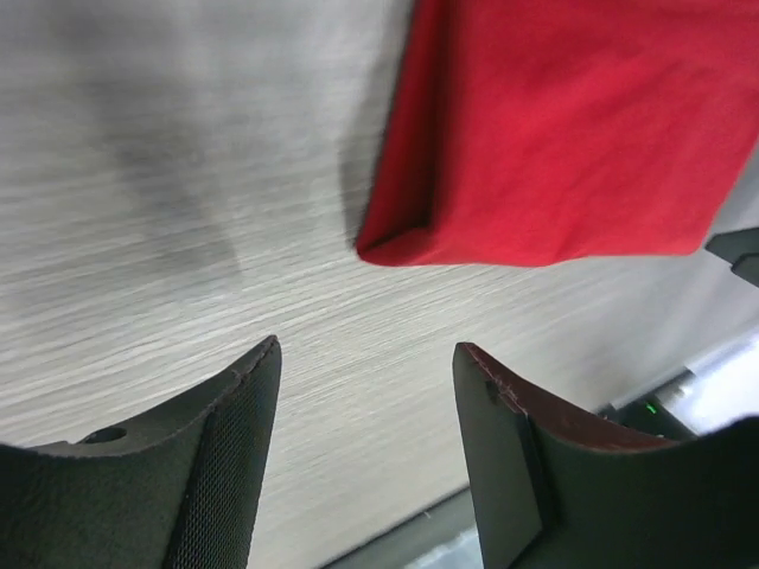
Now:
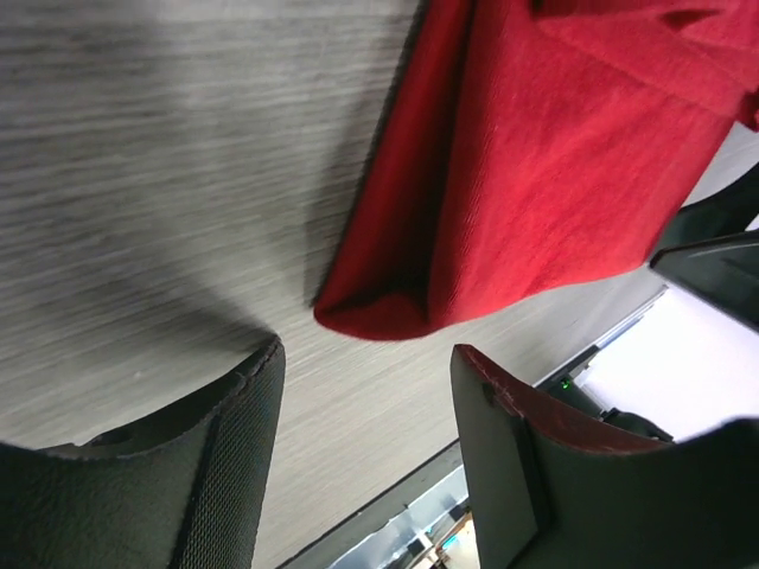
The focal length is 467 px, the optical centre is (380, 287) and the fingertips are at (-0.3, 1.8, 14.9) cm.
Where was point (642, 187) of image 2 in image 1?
[665, 154]
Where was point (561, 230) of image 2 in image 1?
[582, 190]
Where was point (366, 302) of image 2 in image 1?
[395, 236]
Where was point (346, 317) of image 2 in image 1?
[379, 249]
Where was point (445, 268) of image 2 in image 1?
[441, 191]
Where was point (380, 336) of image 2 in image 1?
[403, 261]
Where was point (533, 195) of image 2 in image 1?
[538, 147]
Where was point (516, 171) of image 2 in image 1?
[507, 116]
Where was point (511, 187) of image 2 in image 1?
[505, 131]
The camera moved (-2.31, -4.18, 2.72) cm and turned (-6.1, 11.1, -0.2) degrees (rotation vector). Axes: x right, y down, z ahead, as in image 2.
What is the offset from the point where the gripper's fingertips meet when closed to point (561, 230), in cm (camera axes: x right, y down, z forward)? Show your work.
In image 1: (582, 190)
Lens distortion: small
Corrected for the turn = (582, 190) rotated by (6.1, -11.1, 0.2) degrees = (486, 145)
Shift in y = 145 - 230 = -85 px
Pixels from centre = 145 - 287 = -142 px
Depth = (focal length * move down - pixels from centre * move ahead) / shift = (467 * (-4.18) - (-142) * 2.72) / (-85) = (-1952.06 - (-386.24)) / (-85) = -1565.82 / (-85) = 18.4 cm
Right of the camera = (x - centre x) * depth / focal length = (561 - 380) * 18.4 / 467 = 7.1 cm
Down from the camera = (y - centre y) * depth / focal length = (230 - 287) * 18.4 / 467 = -2.2 cm
Offset = (right, down, depth) - fingertips = (7.1, -2.2, 18.4) - (-0.3, 1.8, 14.9) = (7.4, -4.0, 3.5) cm
Would the fingertips close on that exact spot? no
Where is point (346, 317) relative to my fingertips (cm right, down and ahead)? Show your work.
In image 1: (379, 249)
Lens distortion: small
Corrected for the turn = (379, 249) rotated by (6.1, -11.1, 0.2) degrees = (287, 197)
Shift in y = 197 - 317 = -120 px
Pixels from centre = 197 - 287 = -90 px
Depth = (focal length * move down - pixels from centre * move ahead) / shift = (467 * (-4.18) - (-90) * 2.72) / (-120) = (-1952.06 - (-244.8)) / (-120) = -1707.26 / (-120) = 14.2 cm
Right of the camera = (x - centre x) * depth / focal length = (346 - 380) * 14.2 / 467 = -1.0 cm
Down from the camera = (y - centre y) * depth / focal length = (317 - 287) * 14.2 / 467 = 0.9 cm
Offset = (right, down, depth) - fingertips = (-1.0, 0.9, 14.2) - (-0.3, 1.8, 14.9) = (-0.7, -0.9, -0.7) cm
Would the fingertips close on that exact spot? maybe
